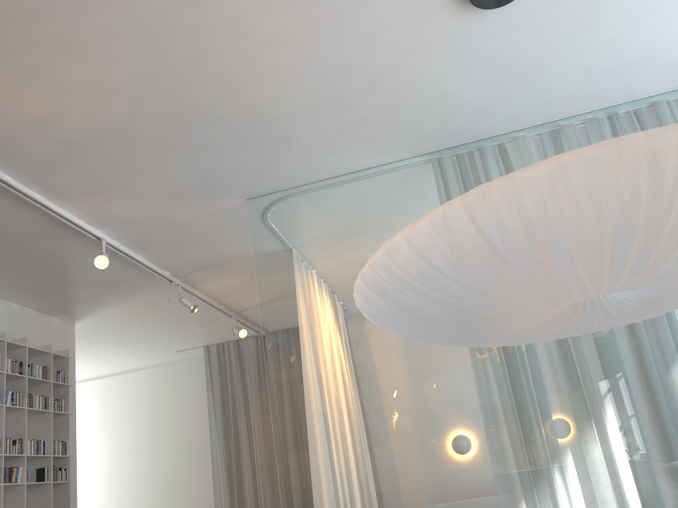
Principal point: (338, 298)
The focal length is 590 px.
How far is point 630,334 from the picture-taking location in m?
2.85

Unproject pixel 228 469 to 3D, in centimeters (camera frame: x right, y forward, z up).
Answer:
(-116, 614, -181)

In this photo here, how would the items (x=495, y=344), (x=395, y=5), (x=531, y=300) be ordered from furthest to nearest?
1. (x=395, y=5)
2. (x=495, y=344)
3. (x=531, y=300)

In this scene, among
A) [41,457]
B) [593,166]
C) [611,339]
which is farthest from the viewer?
[41,457]

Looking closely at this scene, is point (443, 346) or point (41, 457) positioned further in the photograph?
point (41, 457)

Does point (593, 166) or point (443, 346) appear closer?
point (593, 166)

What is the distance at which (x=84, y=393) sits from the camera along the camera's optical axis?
7.20m

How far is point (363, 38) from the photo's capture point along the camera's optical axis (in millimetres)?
2423

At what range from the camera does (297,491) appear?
3020mm

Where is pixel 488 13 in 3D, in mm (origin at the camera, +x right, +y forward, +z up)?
(613, 2394, 1164)

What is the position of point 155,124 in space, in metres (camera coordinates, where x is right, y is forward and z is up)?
(-0.86, 2.75, 0.82)

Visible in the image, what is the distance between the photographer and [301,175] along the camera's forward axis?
3393 mm

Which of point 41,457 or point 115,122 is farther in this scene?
point 41,457

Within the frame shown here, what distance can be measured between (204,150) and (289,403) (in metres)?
1.40

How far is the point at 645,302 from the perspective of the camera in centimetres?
184

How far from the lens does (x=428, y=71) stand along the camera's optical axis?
2.68 m

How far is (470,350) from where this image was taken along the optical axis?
3.01 meters

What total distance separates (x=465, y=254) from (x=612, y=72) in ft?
6.87

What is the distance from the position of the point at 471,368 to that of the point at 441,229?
68.6 inches

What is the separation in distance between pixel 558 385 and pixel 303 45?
1.97 meters

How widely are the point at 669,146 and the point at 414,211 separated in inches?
84.2

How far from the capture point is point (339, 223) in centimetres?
337

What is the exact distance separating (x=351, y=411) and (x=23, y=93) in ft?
6.86
